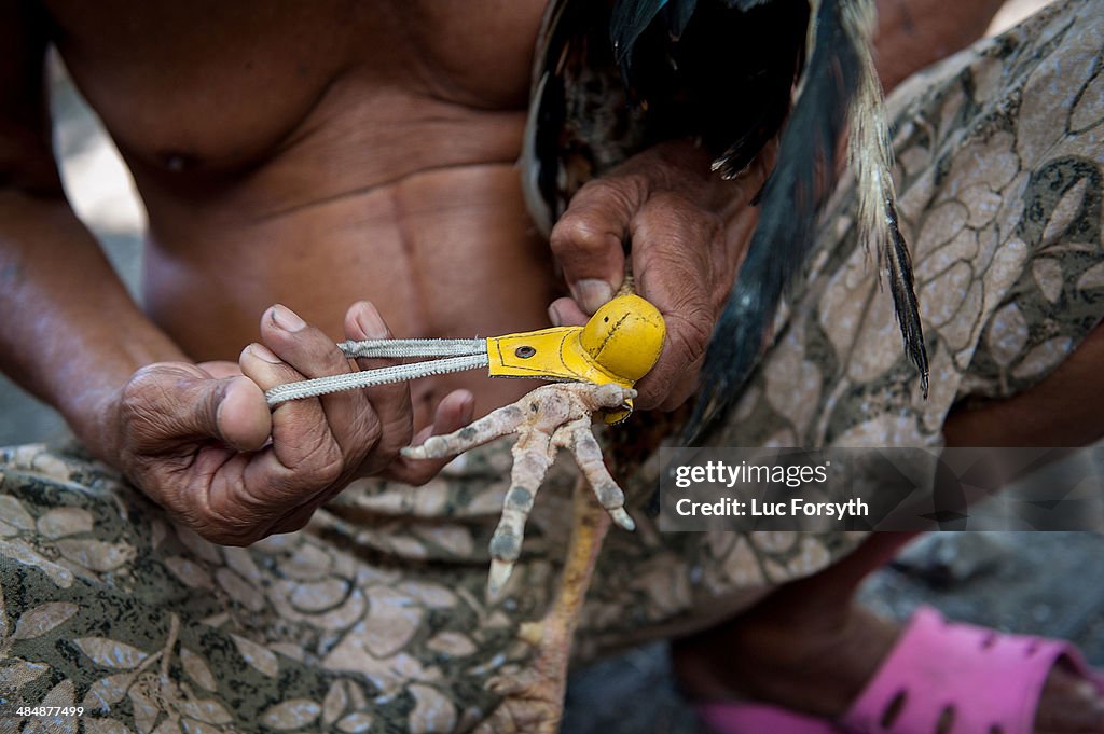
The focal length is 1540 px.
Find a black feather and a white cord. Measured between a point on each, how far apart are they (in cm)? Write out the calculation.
Black feather: at (906, 294), depth: about 66.3 cm
White cord: at (371, 377), depth: about 62.6 cm
Offset across the image: about 22.9 cm
Depth offset = 66.3 - 62.6 = 3.7 cm
Total distance = sqrt(offset across the image^2 + depth offset^2) = sqrt(22.9^2 + 3.7^2) = 23.2 cm
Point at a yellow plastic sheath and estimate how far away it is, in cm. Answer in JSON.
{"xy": [587, 349], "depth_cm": 64.3}
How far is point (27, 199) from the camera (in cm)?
86.1
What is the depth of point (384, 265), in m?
0.824
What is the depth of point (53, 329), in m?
0.813
